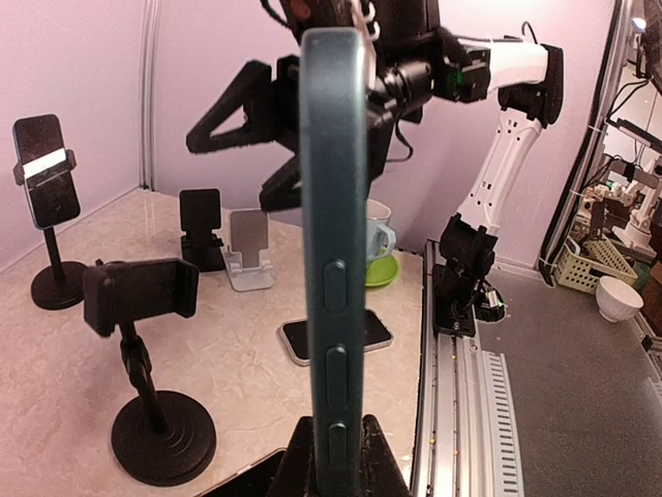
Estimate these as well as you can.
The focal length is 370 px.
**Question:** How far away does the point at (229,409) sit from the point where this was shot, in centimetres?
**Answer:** 37 cm, roughly.

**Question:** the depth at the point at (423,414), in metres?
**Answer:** Estimated at 0.40 m.

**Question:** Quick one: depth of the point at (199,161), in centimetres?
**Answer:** 85 cm or so.

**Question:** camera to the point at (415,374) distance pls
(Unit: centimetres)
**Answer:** I'd say 46 cm.

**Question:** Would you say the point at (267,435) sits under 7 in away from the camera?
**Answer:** no

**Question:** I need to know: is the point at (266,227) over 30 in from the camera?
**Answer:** no

